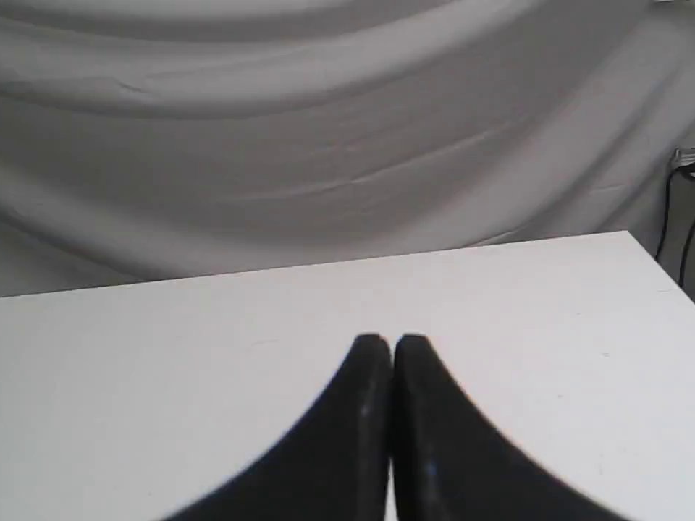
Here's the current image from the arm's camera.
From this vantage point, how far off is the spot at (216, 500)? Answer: around 0.065 m
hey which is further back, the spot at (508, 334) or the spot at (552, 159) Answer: the spot at (552, 159)
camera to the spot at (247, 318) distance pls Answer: around 0.643 m
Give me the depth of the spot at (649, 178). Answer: around 1.088 m
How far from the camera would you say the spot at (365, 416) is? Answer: around 0.086 m
